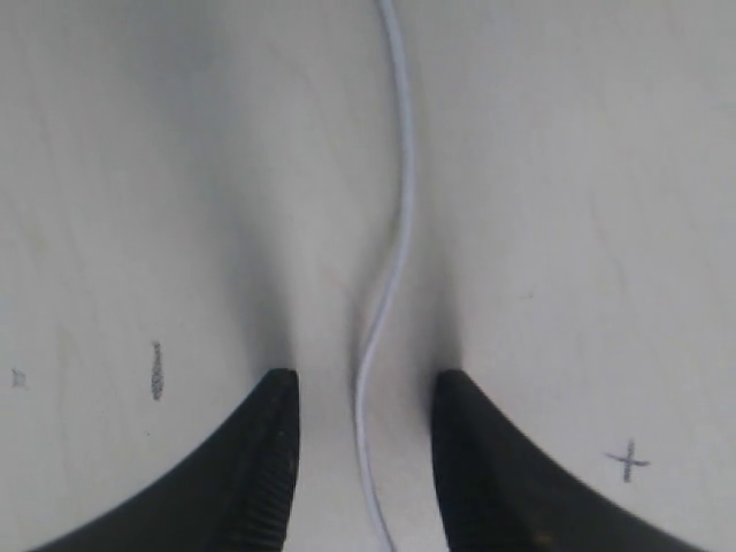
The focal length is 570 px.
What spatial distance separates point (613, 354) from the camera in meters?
0.12

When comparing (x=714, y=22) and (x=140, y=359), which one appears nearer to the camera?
(x=714, y=22)

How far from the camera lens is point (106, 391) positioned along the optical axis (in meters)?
0.13

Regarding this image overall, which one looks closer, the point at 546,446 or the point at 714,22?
the point at 714,22

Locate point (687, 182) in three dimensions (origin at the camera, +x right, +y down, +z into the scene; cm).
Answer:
(6.4, -1.4, 11.3)

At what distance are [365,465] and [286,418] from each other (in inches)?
1.54

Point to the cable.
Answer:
[395,266]

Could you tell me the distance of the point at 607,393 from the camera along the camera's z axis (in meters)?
0.12

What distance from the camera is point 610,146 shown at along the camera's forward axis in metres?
0.11

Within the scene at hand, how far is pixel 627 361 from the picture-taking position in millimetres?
122

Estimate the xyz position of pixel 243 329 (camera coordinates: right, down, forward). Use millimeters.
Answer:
(-27, 17, 125)

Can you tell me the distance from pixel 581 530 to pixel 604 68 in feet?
0.27

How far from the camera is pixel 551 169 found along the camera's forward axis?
114 millimetres

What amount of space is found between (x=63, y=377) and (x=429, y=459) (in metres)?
0.09

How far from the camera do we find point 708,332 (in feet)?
0.39

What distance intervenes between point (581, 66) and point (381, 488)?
10.0 centimetres

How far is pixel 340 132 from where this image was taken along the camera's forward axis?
11.5cm
